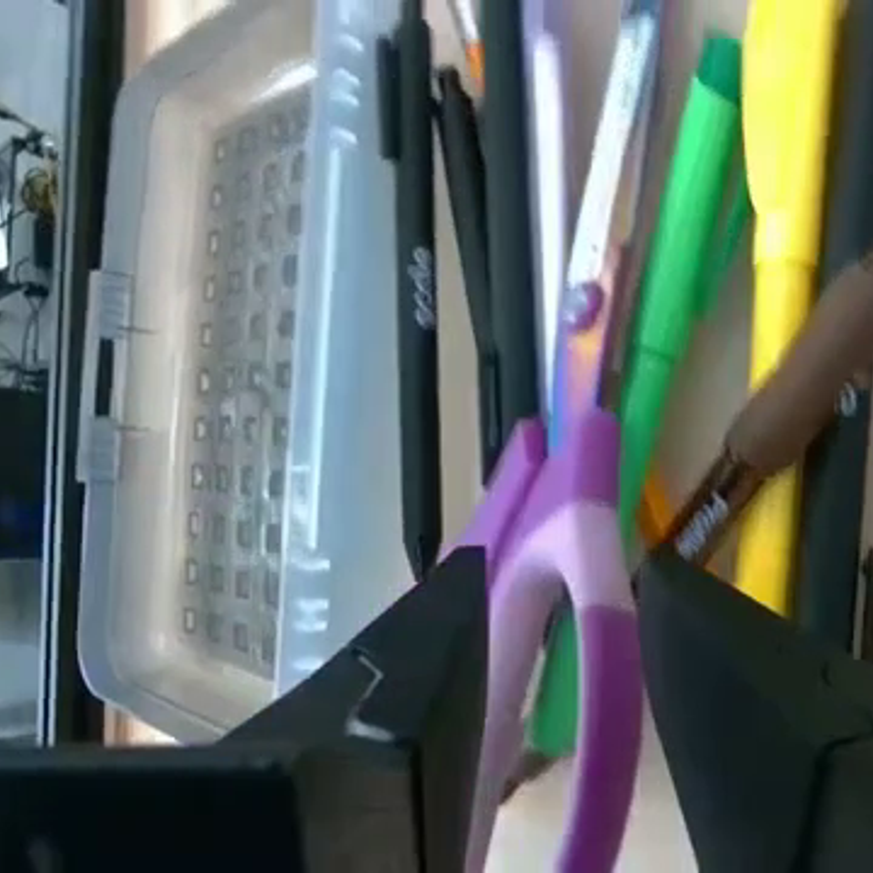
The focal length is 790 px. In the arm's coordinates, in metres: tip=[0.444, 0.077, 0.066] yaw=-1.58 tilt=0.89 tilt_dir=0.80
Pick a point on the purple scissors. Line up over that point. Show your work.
Purple scissors: at (558, 583)
Spot straight below the gripper: (582, 582)
Offset right in the picture ~ -0.010 m
Offset up in the picture ~ 0.000 m
Picture right, in the arm's axes = (cos(yaw), sin(yaw)) = (cos(-1.58), sin(-1.58)) = (-0.009, -1.000)
Picture up, in the arm's axes = (-sin(yaw), cos(yaw)) = (1.000, -0.009)
Move = offset right * picture right + offset up * picture up = -0.010 * (-0.009, -1.000) + 0.000 * (1.000, -0.009) = (0.000, 0.010) m
Goal = tip + move = (0.444, 0.077) + (0.000, 0.010) = (0.444, 0.087) m
Distance to move = sqrt(0.000**2 + 0.010**2) = 0.010 m
Lined up to begin with (within 0.02 m)? 0.010 < 0.02, so yes
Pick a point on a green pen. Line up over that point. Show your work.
Green pen: at (680, 267)
Spot straight below the gripper: (582, 582)
Offset right in the picture ~ 0.002 m
Offset up in the picture ~ 0.057 m
Picture right, in the arm's axes = (cos(yaw), sin(yaw)) = (cos(-1.58), sin(-1.58)) = (-0.009, -1.000)
Picture up, in the arm's axes = (-sin(yaw), cos(yaw)) = (1.000, -0.009)
Move = offset right * picture right + offset up * picture up = 0.002 * (-0.009, -1.000) + 0.057 * (1.000, -0.009) = (0.057, -0.003) m
Goal = tip + move = (0.444, 0.077) + (0.057, -0.003) = (0.501, 0.074) m
Distance to move = sqrt(0.057**2 + (-0.003)**2) = 0.057 m
Lined up to begin with (within 0.02 m)? 0.057 >= 0.02, so no
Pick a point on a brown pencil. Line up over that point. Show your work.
Brown pencil: at (789, 413)
Spot straight below the gripper: (582, 582)
Offset right in the picture ~ 0.020 m
Offset up in the picture ~ 0.027 m
Picture right, in the arm's axes = (cos(yaw), sin(yaw)) = (cos(-1.58), sin(-1.58)) = (-0.009, -1.000)
Picture up, in the arm's axes = (-sin(yaw), cos(yaw)) = (1.000, -0.009)
Move = offset right * picture right + offset up * picture up = 0.020 * (-0.009, -1.000) + 0.027 * (1.000, -0.009) = (0.027, -0.020) m
Goal = tip + move = (0.444, 0.077) + (0.027, -0.020) = (0.471, 0.057) m
Distance to move = sqrt(0.027**2 + (-0.020)**2) = 0.034 m
Lined up to begin with (within 0.02 m)? 0.034 >= 0.02, so no
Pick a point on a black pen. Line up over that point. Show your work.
Black pen: at (418, 316)
Spot straight below the gripper: (582, 582)
Offset right in the picture ~ -0.064 m
Offset up in the picture ~ 0.064 m
Picture right, in the arm's axes = (cos(yaw), sin(yaw)) = (cos(-1.58), sin(-1.58)) = (-0.009, -1.000)
Picture up, in the arm's axes = (-sin(yaw), cos(yaw)) = (1.000, -0.009)
Move = offset right * picture right + offset up * picture up = -0.064 * (-0.009, -1.000) + 0.064 * (1.000, -0.009) = (0.065, 0.063) m
Goal = tip + move = (0.444, 0.077) + (0.065, 0.063) = (0.509, 0.140) m
Distance to move = sqrt(0.065**2 + 0.063**2) = 0.091 m
Lined up to begin with (within 0.02 m)? 0.091 >= 0.02, so no
